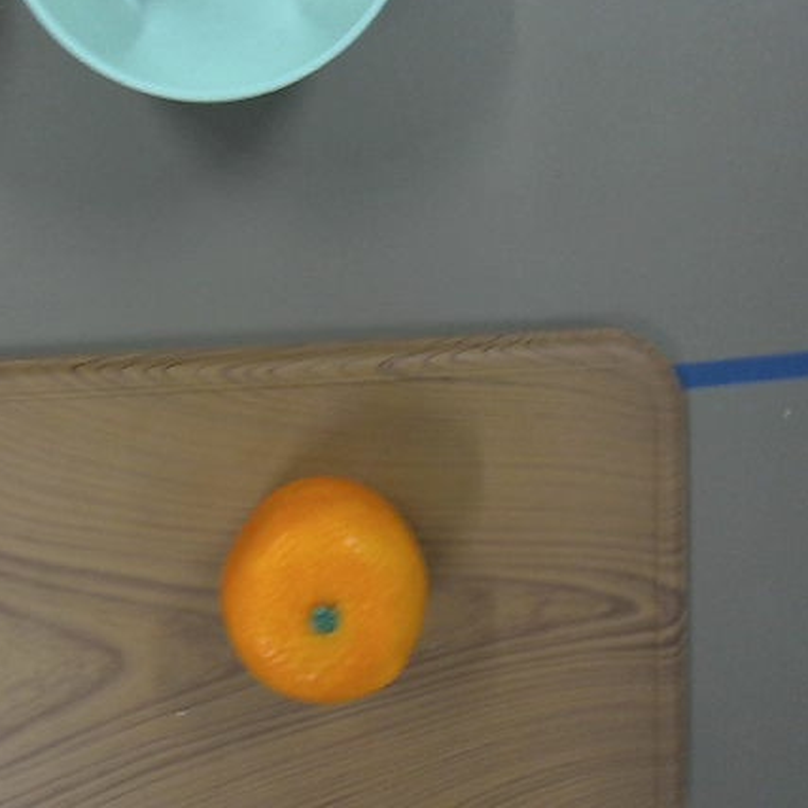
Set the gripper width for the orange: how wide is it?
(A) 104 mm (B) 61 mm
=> B
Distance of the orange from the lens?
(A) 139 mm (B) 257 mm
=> B
